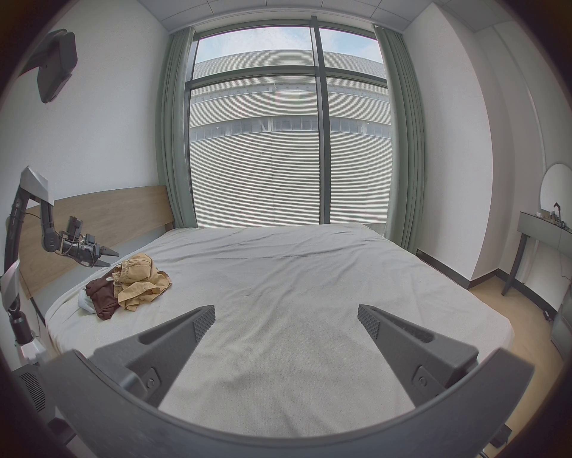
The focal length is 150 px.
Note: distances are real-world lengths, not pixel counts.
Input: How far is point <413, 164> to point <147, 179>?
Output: Just about 265.3 cm.
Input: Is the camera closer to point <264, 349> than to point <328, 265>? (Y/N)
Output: Y
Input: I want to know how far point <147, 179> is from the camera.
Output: Estimated at 115.7 cm.
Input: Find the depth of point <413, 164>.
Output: About 122.0 cm.
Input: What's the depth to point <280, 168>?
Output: 149.4 cm or so.
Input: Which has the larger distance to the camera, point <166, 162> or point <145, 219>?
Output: Point <166, 162>.
